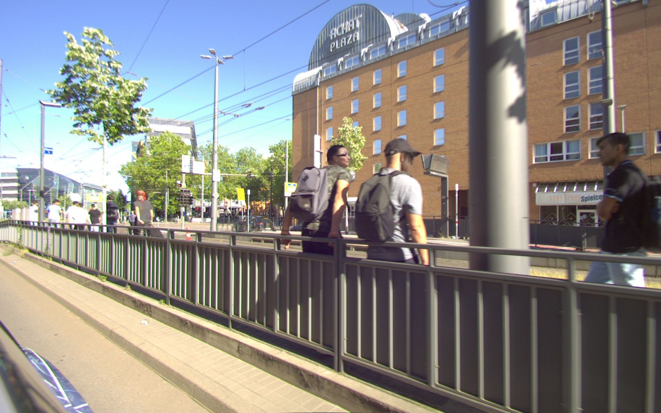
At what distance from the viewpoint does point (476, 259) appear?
10736 mm

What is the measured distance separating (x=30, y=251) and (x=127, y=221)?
12730mm

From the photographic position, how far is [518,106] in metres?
1.99

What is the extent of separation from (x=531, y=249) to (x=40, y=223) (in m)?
12.0

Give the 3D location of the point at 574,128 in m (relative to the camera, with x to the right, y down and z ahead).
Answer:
(21.51, -6.47, 29.66)

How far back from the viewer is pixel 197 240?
21054mm

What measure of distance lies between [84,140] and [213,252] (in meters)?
6.78

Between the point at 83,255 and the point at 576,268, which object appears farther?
the point at 576,268

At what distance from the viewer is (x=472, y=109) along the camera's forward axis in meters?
2.23

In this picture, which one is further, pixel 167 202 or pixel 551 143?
pixel 167 202

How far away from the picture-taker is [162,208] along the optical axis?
7966cm

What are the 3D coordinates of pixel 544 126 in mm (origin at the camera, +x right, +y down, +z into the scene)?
(18718, -6550, 29281)

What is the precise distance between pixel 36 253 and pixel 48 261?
7.32 ft

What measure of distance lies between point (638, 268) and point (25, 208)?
51.5 feet

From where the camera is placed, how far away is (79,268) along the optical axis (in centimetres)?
757

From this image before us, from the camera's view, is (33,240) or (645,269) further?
(33,240)

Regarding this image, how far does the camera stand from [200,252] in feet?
44.9

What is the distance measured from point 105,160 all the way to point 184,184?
76.5 m

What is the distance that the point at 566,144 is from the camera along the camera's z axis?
2842 cm

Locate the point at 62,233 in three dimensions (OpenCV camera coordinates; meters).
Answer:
(-6.17, 0.64, 8.05)

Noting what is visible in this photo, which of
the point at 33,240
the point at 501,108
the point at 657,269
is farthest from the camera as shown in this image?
the point at 33,240

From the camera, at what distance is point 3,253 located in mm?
12710

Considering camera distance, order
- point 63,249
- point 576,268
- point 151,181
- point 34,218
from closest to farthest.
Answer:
point 63,249
point 576,268
point 34,218
point 151,181
